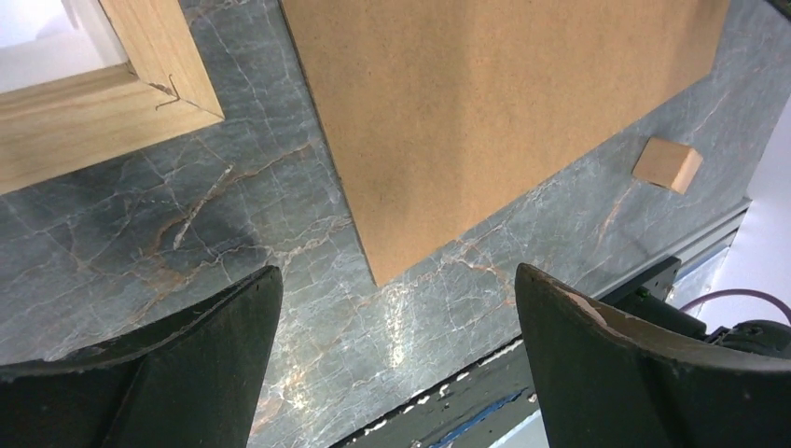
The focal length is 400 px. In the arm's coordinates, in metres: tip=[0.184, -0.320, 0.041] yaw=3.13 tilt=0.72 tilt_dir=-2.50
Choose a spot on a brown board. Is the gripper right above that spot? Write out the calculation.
Brown board: pixel (470, 91)
Where the gripper would land: (352, 240)
Error right in the picture ≈ 0.059 m
Error up in the picture ≈ 0.058 m
Picture right, in the arm's axes = (cos(yaw), sin(yaw)) = (cos(3.13), sin(3.13)) = (-1.000, 0.012)
Picture up, in the arm's axes = (-sin(yaw), cos(yaw)) = (-0.012, -1.000)
Move = error right × picture right + error up × picture up = 0.059 × (-1.000, 0.012) + 0.058 × (-0.012, -1.000) = (-0.060, -0.057) m
New position = tip + move = (0.184, -0.320) + (-0.060, -0.057) = (0.124, -0.377) m
Length of the move = √((-0.060)² + (-0.057)²) = 0.083 m
Lined up (within 0.02 m)? 0.083 ≥ 0.02, so no
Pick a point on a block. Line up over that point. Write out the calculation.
Block: pixel (668, 163)
Where the gripper would land: (352, 240)
Error right in the picture ≈ 0.240 m
Error up in the picture ≈ -0.005 m (measured parallel to the ground, though from here the point appears above the landing spot)
Picture right, in the arm's axes = (cos(yaw), sin(yaw)) = (cos(3.13), sin(3.13)) = (-1.000, 0.012)
Picture up, in the arm's axes = (-sin(yaw), cos(yaw)) = (-0.012, -1.000)
Move = error right × picture right + error up × picture up = 0.240 × (-1.000, 0.012) + (-0.005) × (-0.012, -1.000) = (-0.240, 0.008) m
New position = tip + move = (0.184, -0.320) + (-0.240, 0.008) = (-0.056, -0.312) m
Length of the move = √((-0.240)² + 0.008²) = 0.240 m
Lined up already (within 0.02 m)? 0.240 ≥ 0.02, so no
